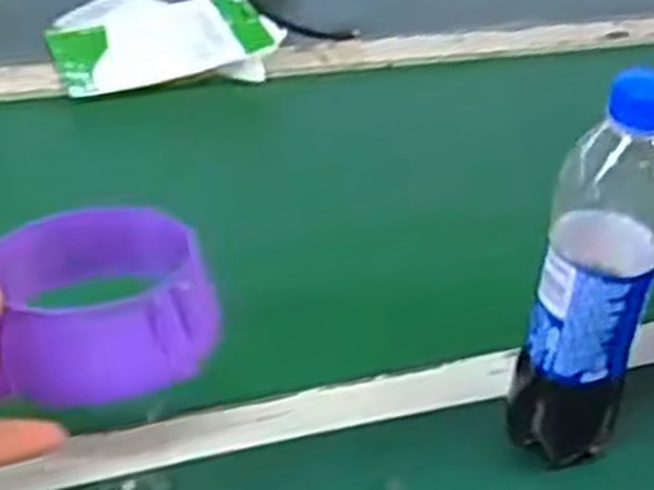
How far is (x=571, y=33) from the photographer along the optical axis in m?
1.074

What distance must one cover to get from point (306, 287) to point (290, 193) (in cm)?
9.5

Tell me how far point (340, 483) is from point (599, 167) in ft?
0.743

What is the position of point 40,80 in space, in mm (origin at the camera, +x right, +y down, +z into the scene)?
(-230, -133, 920)

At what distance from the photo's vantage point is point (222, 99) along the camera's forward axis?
3.285 ft

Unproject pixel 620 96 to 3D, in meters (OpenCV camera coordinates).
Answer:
(0.135, -0.069, 0.496)

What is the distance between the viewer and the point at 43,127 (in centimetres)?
93.7

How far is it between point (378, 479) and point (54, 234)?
0.222m

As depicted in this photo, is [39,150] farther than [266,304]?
No

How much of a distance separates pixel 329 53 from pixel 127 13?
183mm

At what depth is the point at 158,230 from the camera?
622mm

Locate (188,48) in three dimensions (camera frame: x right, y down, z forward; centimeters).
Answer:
(-11.8, -16.9, 96.7)

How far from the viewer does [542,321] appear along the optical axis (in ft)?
1.879

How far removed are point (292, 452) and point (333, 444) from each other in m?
0.024

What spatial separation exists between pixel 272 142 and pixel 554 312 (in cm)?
54.4

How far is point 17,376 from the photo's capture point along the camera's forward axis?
567 mm

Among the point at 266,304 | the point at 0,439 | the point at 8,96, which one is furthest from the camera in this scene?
the point at 266,304

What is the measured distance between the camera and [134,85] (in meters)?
0.931

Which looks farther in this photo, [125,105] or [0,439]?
[125,105]

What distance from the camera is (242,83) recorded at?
973 millimetres

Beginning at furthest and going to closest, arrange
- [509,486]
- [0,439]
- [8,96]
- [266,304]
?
[266,304]
[8,96]
[509,486]
[0,439]

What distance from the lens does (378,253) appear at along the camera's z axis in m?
1.105

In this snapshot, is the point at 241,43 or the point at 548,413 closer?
the point at 548,413
